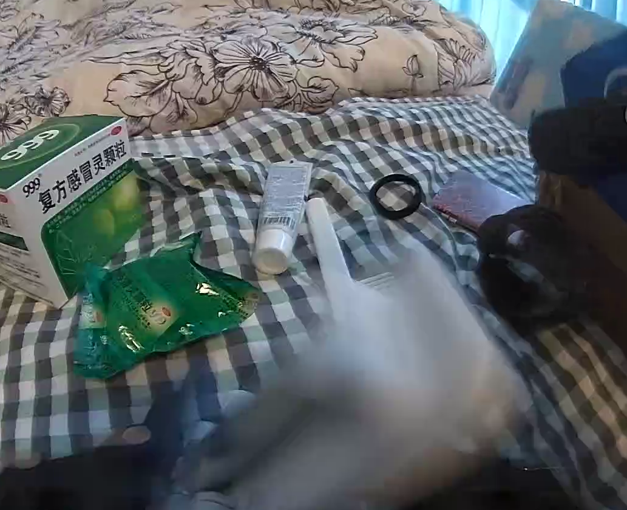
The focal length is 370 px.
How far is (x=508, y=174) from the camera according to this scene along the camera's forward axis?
30.5 cm

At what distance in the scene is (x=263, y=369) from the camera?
14.9 cm

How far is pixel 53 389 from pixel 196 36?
37.0 cm

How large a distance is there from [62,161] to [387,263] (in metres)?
0.178

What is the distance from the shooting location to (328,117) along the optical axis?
29.8cm

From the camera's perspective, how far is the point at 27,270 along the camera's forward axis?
0.495 ft

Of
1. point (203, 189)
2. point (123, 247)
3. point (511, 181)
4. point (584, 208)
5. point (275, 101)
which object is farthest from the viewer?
point (275, 101)

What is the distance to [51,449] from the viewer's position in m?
0.104

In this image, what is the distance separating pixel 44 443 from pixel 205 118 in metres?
0.319

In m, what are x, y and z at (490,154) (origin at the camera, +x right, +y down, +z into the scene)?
(0.180, -0.101, 0.337)

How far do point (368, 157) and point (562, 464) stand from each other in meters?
0.243

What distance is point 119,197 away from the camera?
0.197 meters

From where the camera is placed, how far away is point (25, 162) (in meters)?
0.138

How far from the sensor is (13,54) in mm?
372

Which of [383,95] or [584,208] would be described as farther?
[383,95]

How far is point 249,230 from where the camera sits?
21.8 centimetres

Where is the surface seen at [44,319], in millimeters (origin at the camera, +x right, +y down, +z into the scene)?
(-141, 33, 157)

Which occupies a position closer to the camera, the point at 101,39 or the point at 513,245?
the point at 513,245

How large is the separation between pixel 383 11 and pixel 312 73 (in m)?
0.187

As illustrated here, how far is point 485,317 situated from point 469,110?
312 mm

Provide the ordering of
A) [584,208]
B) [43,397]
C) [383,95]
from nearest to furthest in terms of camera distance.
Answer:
[43,397] → [584,208] → [383,95]

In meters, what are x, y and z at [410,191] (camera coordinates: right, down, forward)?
(0.067, -0.044, 0.251)

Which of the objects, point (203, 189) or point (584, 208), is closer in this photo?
point (584, 208)
